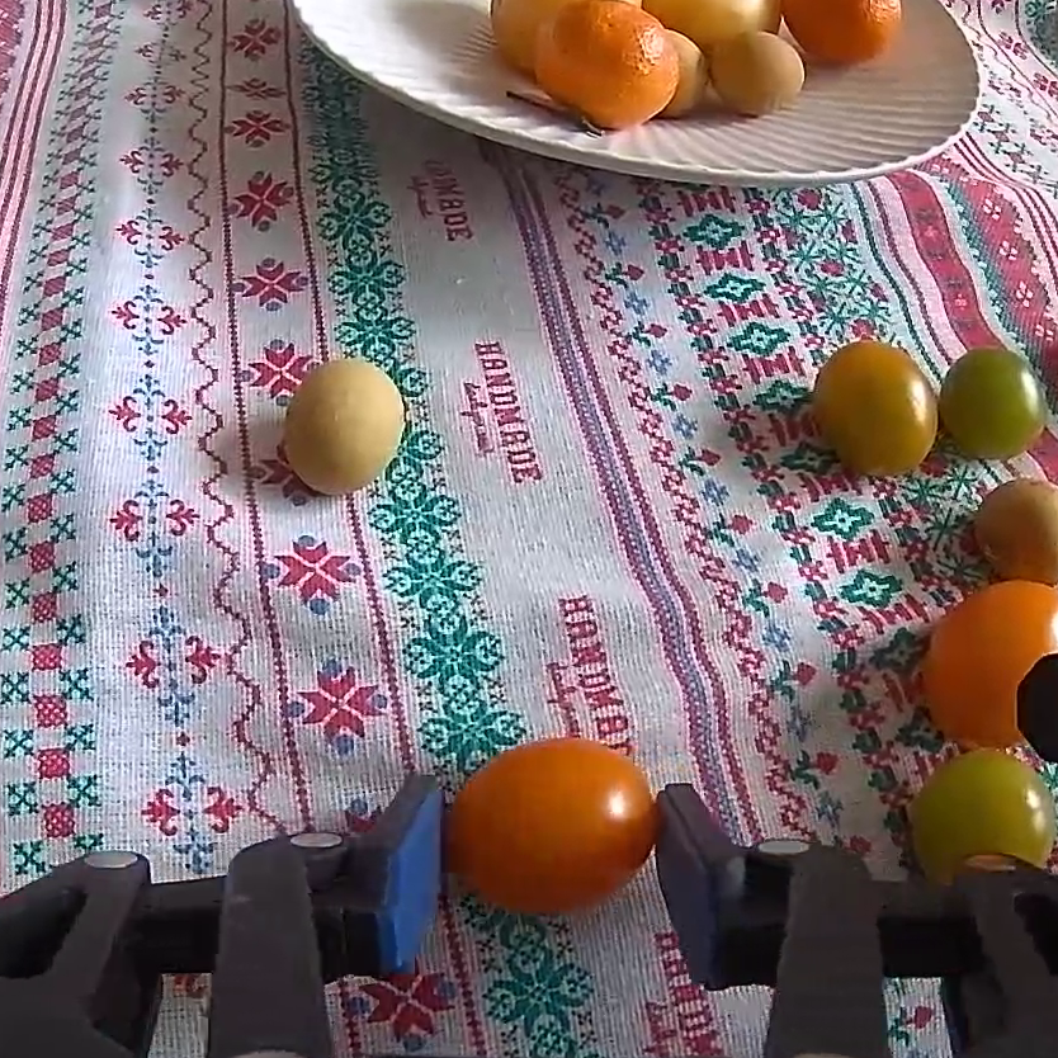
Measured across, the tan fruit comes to 25 millimeters.
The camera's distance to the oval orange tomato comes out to 142 millimeters.
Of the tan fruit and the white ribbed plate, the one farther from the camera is the white ribbed plate.
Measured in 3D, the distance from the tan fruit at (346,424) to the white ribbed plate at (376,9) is 144 millimeters.
